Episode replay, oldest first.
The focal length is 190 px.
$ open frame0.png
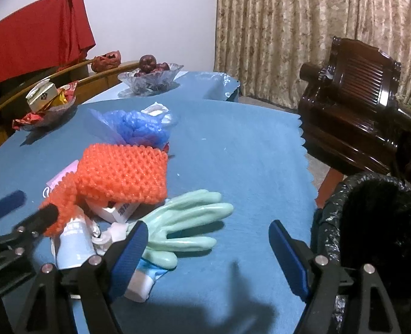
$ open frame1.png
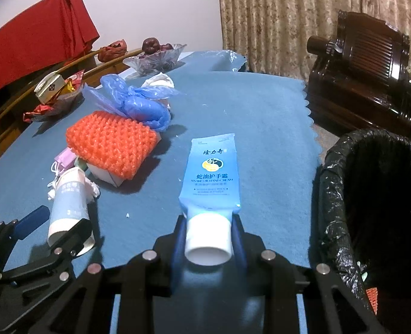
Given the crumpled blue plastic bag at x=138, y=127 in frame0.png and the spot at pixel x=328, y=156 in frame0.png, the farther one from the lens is the spot at pixel x=328, y=156 in frame0.png.
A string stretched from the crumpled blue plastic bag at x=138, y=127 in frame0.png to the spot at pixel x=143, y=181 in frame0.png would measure 6.7 centimeters.
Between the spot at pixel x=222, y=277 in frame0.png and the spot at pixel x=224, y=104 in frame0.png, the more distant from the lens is the spot at pixel x=224, y=104 in frame0.png.
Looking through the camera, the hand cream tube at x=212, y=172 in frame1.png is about 15.7 centimeters away.
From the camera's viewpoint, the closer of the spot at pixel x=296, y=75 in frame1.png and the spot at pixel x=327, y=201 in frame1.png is the spot at pixel x=327, y=201 in frame1.png.
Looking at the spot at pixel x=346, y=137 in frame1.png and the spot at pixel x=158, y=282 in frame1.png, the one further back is the spot at pixel x=346, y=137 in frame1.png.
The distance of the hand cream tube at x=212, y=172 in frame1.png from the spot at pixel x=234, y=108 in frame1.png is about 20.4 centimeters.
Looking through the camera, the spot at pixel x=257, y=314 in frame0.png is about 12.3 centimeters away.
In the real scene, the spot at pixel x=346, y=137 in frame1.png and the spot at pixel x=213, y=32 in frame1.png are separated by 251.1 centimeters, point to point.
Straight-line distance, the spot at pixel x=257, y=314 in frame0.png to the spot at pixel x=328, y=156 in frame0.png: 130.2 centimeters.
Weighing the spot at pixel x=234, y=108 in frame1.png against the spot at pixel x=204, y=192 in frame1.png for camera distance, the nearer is the spot at pixel x=204, y=192 in frame1.png.
